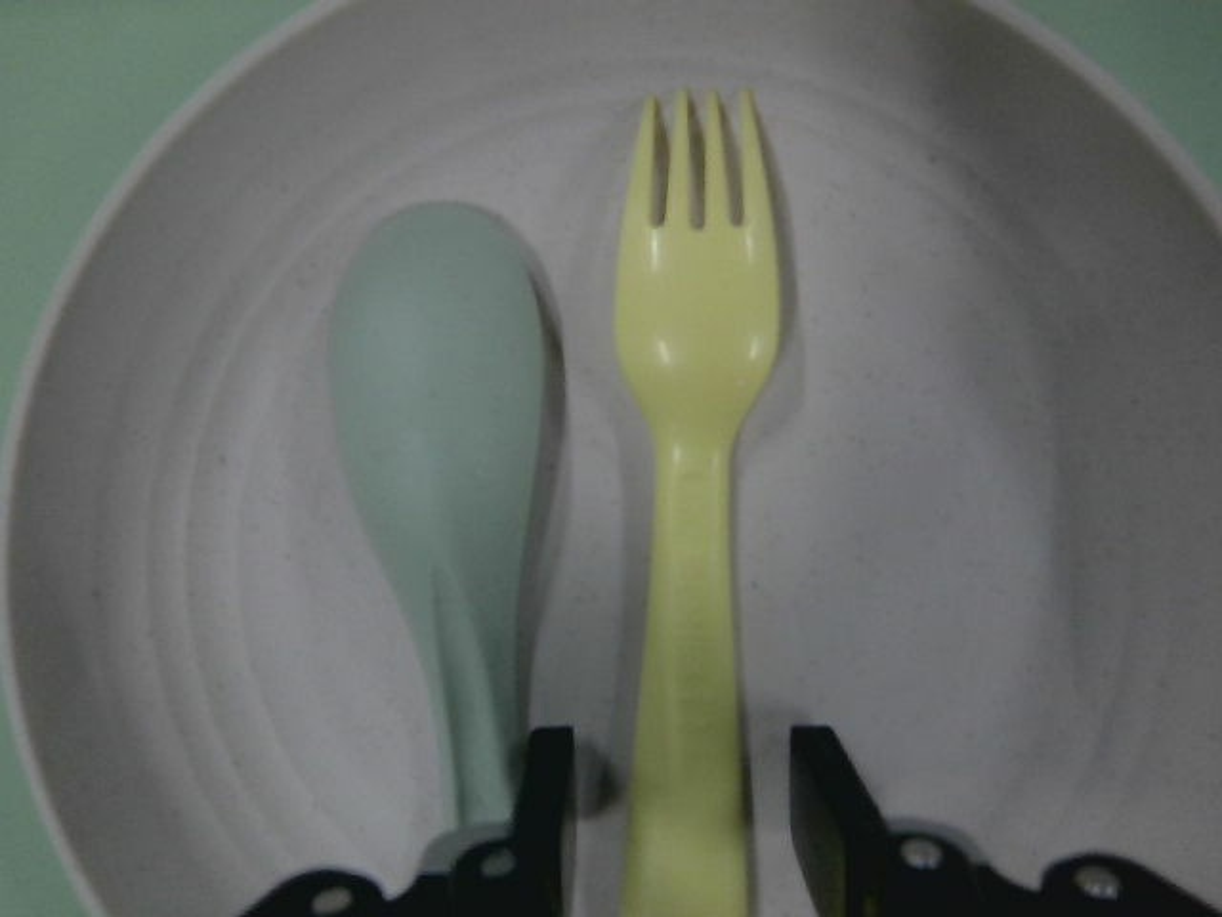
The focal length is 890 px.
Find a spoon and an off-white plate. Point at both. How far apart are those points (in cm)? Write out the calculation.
Spoon: at (434, 319), depth ≈ 14.9 cm
Off-white plate: at (982, 469), depth ≈ 15.1 cm
Gap in the image plane ≈ 9.6 cm
Depth gap = 15.1 - 14.9 = 0.2 cm
Total distance = √(gap in the image plane² + depth gap²) = √(9.6² + 0.2²) = 9.6 cm
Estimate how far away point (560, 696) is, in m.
0.159
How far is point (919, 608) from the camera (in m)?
0.154
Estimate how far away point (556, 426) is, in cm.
15.8
